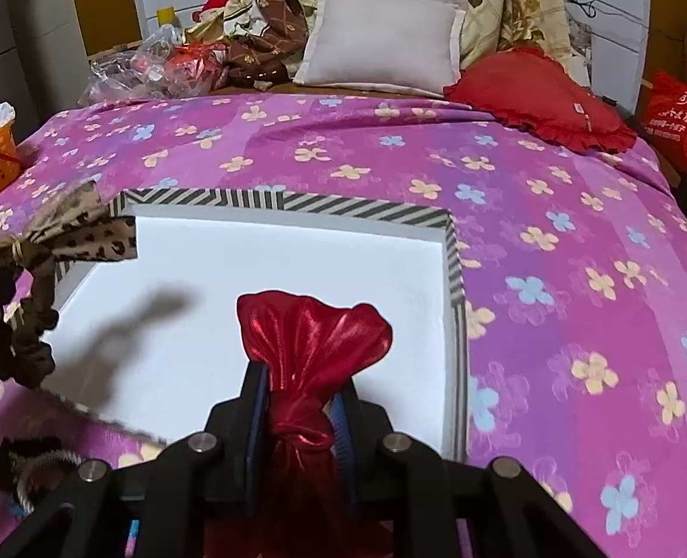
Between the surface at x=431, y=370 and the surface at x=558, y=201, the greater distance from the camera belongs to the surface at x=558, y=201.
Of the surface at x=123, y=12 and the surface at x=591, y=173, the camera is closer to the surface at x=591, y=173.
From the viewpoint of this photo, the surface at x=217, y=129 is 524 mm away.
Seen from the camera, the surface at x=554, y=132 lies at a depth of 516 mm.
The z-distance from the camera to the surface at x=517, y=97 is 564 mm.
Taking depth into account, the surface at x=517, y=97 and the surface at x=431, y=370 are 593 mm apart.
